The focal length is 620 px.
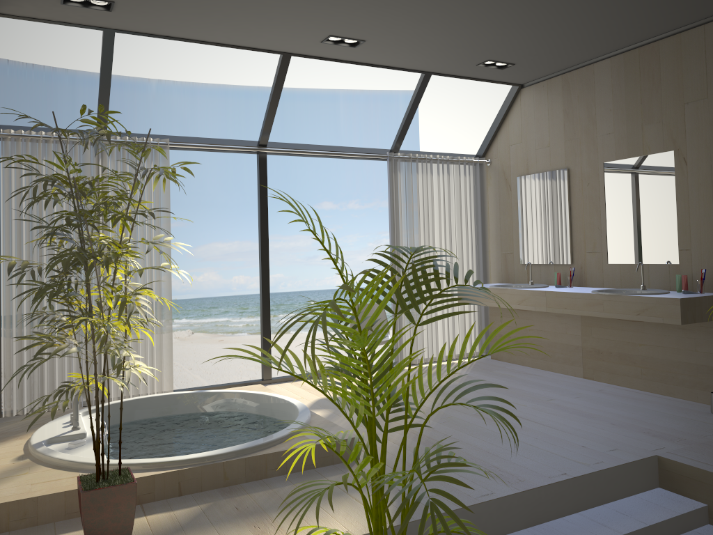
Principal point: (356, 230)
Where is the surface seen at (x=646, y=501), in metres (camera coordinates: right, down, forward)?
(1.47, 1.38, 3.13)

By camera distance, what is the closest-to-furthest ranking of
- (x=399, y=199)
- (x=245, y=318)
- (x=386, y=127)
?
(x=399, y=199) → (x=245, y=318) → (x=386, y=127)

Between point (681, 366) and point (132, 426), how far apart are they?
3.90m

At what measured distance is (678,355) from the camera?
4.53m

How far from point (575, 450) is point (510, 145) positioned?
11.7ft

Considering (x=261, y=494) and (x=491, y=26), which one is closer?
(x=261, y=494)

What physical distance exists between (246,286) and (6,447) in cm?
1238

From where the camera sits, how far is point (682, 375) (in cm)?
450

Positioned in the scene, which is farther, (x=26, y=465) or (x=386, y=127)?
(x=386, y=127)

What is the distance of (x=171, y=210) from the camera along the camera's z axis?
1515 cm

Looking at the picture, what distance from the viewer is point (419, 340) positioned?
6.08 metres

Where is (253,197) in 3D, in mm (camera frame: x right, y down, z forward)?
(-2661, -849, 15865)

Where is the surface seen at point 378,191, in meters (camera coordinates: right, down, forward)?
(0.59, -1.06, 16.61)

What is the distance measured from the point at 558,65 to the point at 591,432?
10.6 feet

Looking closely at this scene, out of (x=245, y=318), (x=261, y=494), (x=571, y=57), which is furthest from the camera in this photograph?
(x=245, y=318)

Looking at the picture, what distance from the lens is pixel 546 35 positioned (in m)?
4.71

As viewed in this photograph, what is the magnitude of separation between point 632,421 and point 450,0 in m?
2.97

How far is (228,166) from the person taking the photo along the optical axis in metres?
15.7

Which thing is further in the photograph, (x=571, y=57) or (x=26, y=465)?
(x=571, y=57)

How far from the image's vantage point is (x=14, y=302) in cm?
447

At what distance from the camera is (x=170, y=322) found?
4.94 meters

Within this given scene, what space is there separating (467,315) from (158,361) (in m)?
3.09

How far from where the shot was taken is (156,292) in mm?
4955
